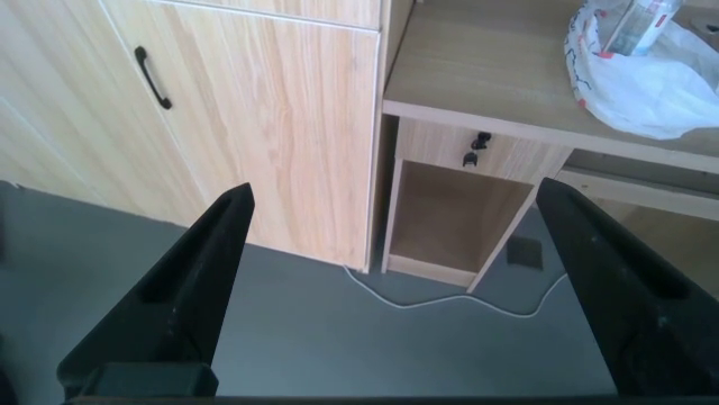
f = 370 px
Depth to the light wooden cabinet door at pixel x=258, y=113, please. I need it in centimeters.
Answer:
65.2
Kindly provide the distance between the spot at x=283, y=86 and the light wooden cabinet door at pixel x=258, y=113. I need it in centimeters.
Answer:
8.5
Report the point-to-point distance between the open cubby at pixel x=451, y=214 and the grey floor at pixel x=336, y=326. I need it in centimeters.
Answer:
46.5
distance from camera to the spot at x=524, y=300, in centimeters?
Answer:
108.5
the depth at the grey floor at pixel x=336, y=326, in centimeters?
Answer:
103.9
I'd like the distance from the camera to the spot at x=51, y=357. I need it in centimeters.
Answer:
99.4
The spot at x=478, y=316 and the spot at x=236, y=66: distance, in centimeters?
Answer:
89.2
